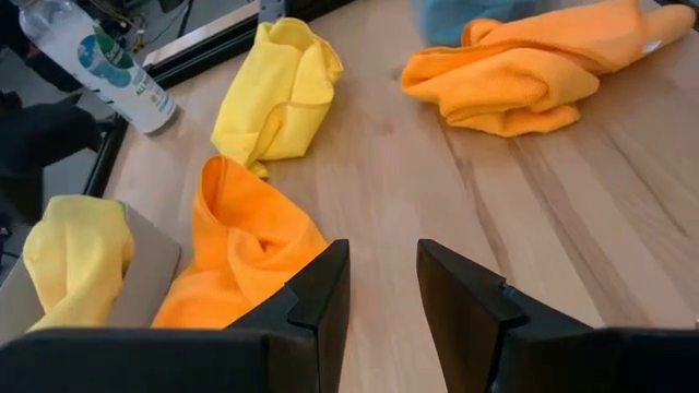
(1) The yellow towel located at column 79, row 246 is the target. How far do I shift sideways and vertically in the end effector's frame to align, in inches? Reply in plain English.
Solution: Aligning the claw with the yellow towel located at column 79, row 246 in gripper coordinates takes 10.7 inches left and 4.0 inches down.
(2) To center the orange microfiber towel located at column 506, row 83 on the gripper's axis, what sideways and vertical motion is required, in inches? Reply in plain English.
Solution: The in-plane displacement from the gripper axis to the orange microfiber towel located at column 506, row 83 amounts to 4.6 inches right and 1.8 inches up.
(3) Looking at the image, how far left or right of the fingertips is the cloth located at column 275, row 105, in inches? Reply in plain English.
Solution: The left/right gap between the gripper fingers and the cloth located at column 275, row 105 measures 3.9 inches left.
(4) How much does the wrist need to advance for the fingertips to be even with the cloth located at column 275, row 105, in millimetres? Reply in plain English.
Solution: In the pointing direction, the distance still to close between the jaws and the cloth located at column 275, row 105 is 322 millimetres.
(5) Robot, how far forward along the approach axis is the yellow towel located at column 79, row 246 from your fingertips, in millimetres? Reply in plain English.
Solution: The remaining forward travel before the fingers are even with the yellow towel located at column 79, row 246 is 203 millimetres.
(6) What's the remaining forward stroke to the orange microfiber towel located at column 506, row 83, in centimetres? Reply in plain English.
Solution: Projected onto the approach axis, the distance from the fingertips to the orange microfiber towel located at column 506, row 83 comes to 20.9 centimetres.
